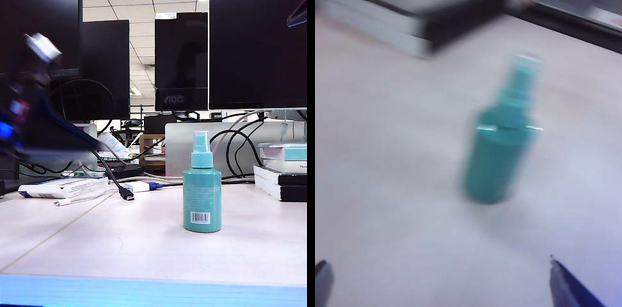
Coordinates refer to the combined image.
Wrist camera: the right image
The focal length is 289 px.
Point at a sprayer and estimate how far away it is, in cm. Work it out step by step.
Location: (501, 147)
Edge pixels: (478, 116), (530, 142)
Size in the image = sqrt((530 - 478)**2 + (142 - 116)**2) = 58 px
Actual size ~ 4.2 cm
Distance = focal length * actual size / size in the image = 289 * 4.2 / 58 = 20.9 cm
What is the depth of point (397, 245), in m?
0.20
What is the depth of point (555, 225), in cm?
24.0
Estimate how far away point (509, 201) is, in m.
0.25
